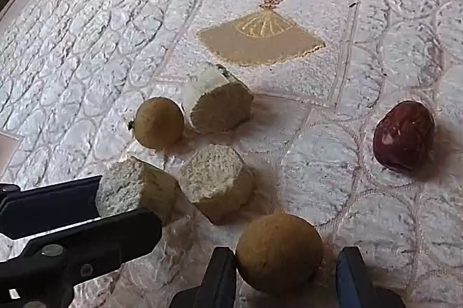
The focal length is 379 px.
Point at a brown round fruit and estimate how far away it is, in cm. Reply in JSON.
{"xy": [280, 251], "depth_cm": 11.1}
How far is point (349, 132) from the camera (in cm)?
15.2
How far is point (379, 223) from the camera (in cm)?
13.2
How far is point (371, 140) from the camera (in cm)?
14.8
